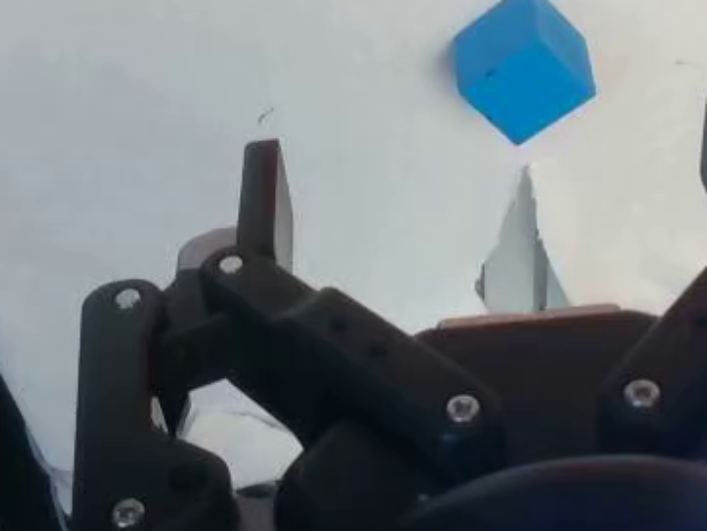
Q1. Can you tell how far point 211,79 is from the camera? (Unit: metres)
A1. About 0.653 m.

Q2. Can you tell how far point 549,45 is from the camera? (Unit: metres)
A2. About 0.576 m.

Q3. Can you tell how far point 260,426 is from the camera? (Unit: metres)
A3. About 0.876 m.

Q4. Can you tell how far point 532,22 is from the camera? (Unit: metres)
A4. About 0.580 m.

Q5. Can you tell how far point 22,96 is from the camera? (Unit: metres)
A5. About 0.665 m.

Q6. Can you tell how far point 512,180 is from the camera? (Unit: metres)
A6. About 0.702 m.

